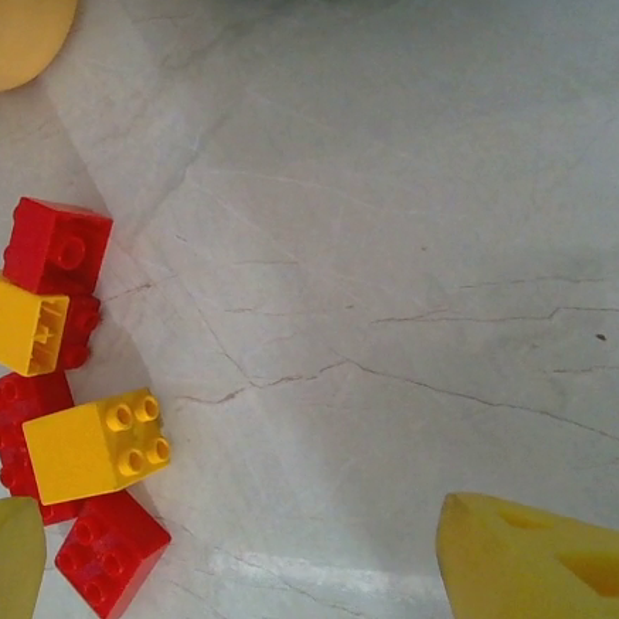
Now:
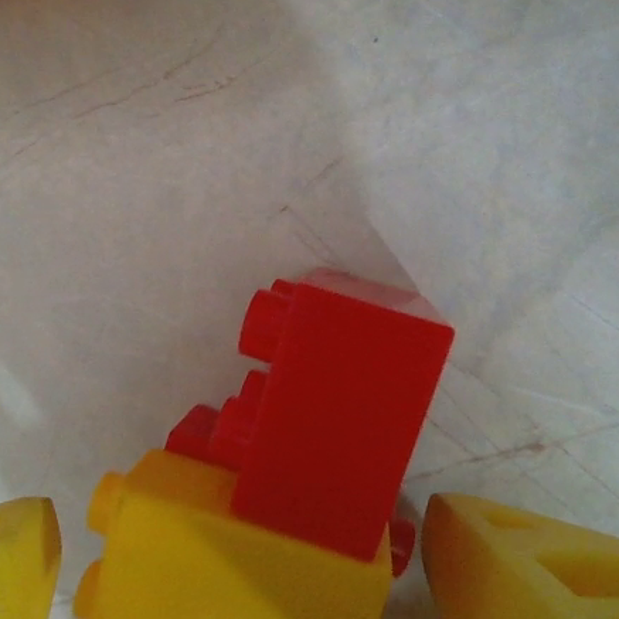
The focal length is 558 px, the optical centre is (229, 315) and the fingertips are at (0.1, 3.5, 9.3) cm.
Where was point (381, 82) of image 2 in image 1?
[101, 132]
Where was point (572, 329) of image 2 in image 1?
[159, 233]
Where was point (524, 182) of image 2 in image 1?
[145, 172]
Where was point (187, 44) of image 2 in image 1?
[45, 117]
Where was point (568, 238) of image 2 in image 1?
[158, 195]
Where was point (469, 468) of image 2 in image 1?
[126, 295]
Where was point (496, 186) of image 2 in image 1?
[136, 173]
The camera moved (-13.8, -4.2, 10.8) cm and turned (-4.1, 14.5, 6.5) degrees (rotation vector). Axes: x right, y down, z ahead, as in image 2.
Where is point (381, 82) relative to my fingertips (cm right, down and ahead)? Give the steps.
In image 1: (101, 132)
Lens distortion: small
With the camera's turn undone = (101, 132) rotated by (4.1, -14.5, -6.5) degrees = (-93, 91)
Parallax in x = -93 − 381 = -474 px
Pixels from centre = -93 − 229 = -322 px
Depth = (focal length × move right − pixels from centre × move ahead) / parallax = (558 × (-13.8) − (-322) × 10.8) / (-474) = (-7700.4 − (-3477.6)) / (-474) = -4222.8 / (-474) = 8.9 cm
Right of the camera = (x − centre x) × depth / focal length = (381 − 229) × 8.9 / 558 = 2.4 cm
Down from the camera = (y − centre y) × depth / focal length = (82 − 315) × 8.9 / 558 = -3.7 cm
Offset = (right, down, depth) − fingertips = (2.4, -3.7, 8.9) − (0.1, 3.5, 9.3) = (2.3, -7.2, -0.4) cm
Between the fingers? no
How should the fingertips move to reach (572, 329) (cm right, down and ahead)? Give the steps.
In image 1: (159, 233)
Lens distortion: small
With the camera's turn undone = (159, 233) rotated by (4.1, -14.5, -6.5) degrees = (-7, 202)
Parallax in x = -7 − 572 = -579 px
Pixels from centre = -7 − 229 = -236 px
Depth = (focal length × move right − pixels from centre × move ahead) / parallax = (558 × (-13.8) − (-236) × 10.8) / (-579) = (-7700.4 − (-2548.8)) / (-579) = -5151.6 / (-579) = 8.9 cm
Right of the camera = (x − centre x) × depth / focal length = (572 − 229) × 8.9 / 558 = 5.5 cm
Down from the camera = (y − centre y) × depth / focal length = (329 − 315) × 8.9 / 558 = 0.2 cm
Offset = (right, down, depth) − fingertips = (5.5, 0.2, 8.9) − (0.1, 3.5, 9.3) = (5.4, -3.3, -0.4) cm
Between the fingers? no
